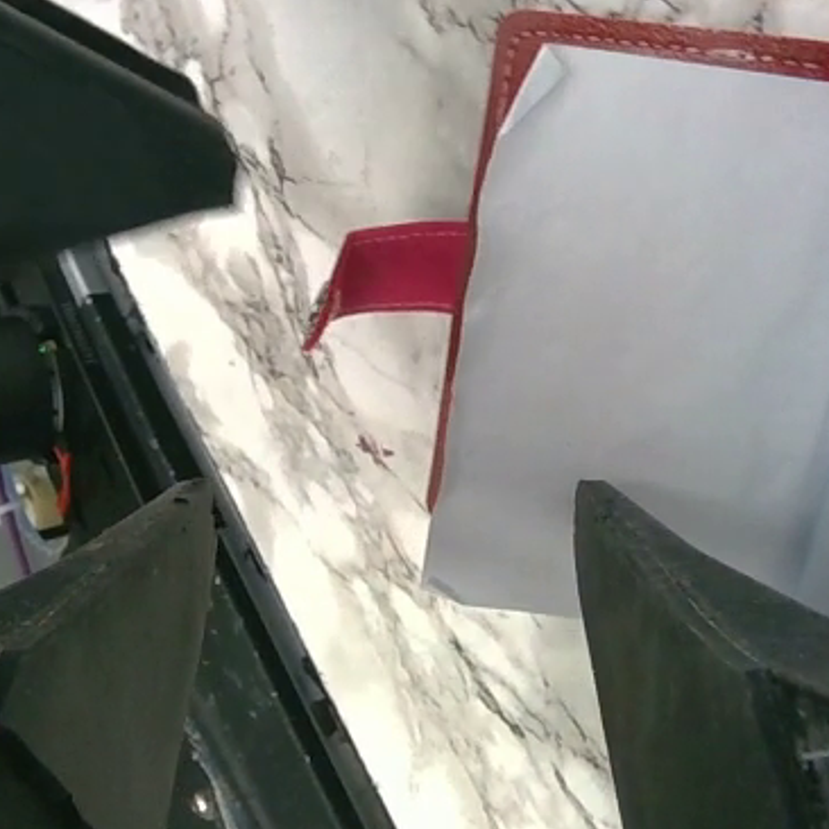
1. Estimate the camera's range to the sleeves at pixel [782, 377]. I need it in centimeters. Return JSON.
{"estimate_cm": 14.7}
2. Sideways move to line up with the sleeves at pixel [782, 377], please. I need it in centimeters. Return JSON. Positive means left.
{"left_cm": -6.5}
